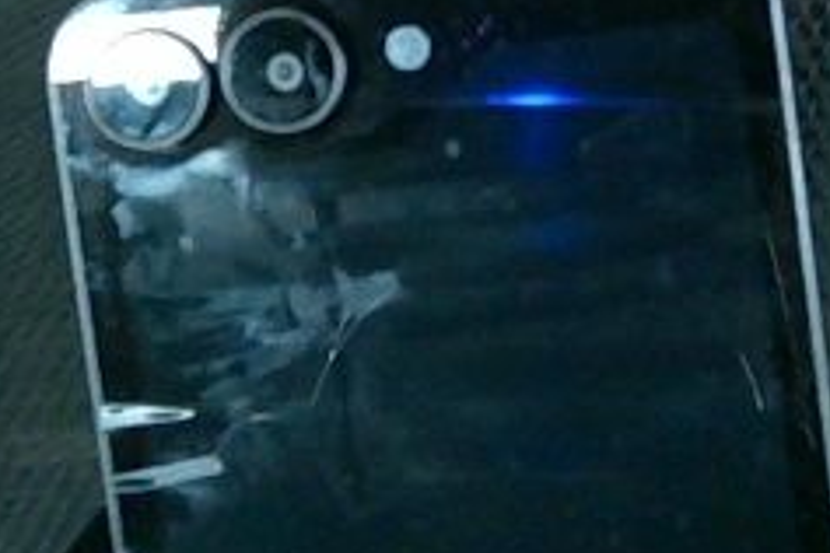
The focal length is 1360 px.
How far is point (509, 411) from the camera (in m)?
0.13
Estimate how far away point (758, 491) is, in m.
0.14
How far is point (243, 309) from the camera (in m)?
0.13
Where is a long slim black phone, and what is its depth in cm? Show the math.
Location: (439, 225)
Opposite edges: (94, 403), (813, 309)
Apparent size = √((813 - 94)² + (403 - 309)²) = 725 px
Real size ≈ 7.2 cm
Distance = focal length × real size / apparent size = 1360 × 7.2 / 725 = 13.5 cm
